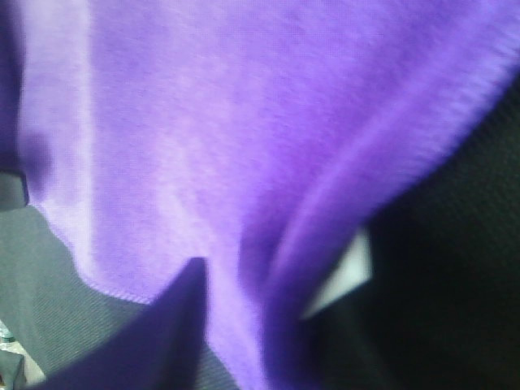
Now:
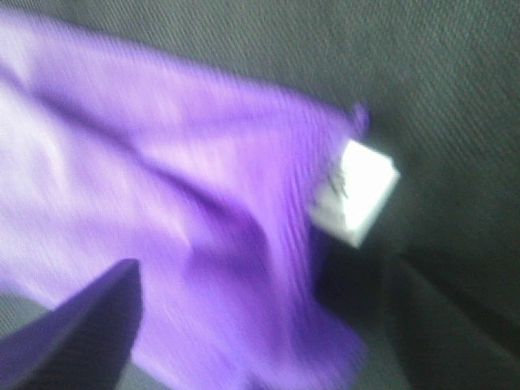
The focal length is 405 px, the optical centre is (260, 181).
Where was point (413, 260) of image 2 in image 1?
on the gripper
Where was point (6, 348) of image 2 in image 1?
on the gripper
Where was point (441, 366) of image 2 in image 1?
on the gripper
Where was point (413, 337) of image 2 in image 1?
on the gripper
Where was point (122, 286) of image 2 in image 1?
on the gripper
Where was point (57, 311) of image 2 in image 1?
on the gripper
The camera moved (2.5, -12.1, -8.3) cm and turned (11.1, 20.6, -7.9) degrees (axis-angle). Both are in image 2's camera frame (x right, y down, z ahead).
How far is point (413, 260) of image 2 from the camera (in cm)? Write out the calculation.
In image 1: it moves with the camera, so can't triangulate
Depth ~ 11.2 cm
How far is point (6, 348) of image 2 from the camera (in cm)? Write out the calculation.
In image 1: it moves with the camera, so can't triangulate
Depth ~ 7.4 cm
